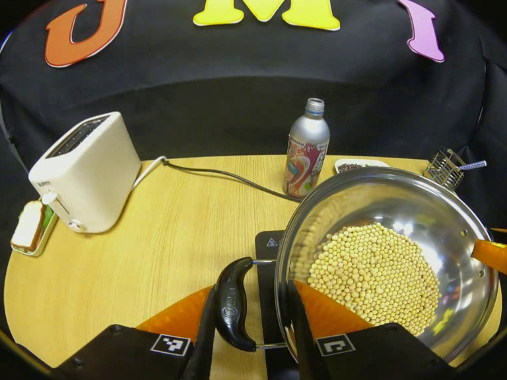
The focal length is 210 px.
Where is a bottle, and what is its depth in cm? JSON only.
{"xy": [309, 130], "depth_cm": 27.7}
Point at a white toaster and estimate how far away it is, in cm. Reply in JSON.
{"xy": [84, 173], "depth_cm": 22.6}
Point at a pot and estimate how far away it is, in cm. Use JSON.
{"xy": [385, 196], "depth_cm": 22.0}
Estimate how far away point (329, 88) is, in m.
0.465
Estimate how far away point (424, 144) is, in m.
0.622
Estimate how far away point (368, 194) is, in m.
0.218
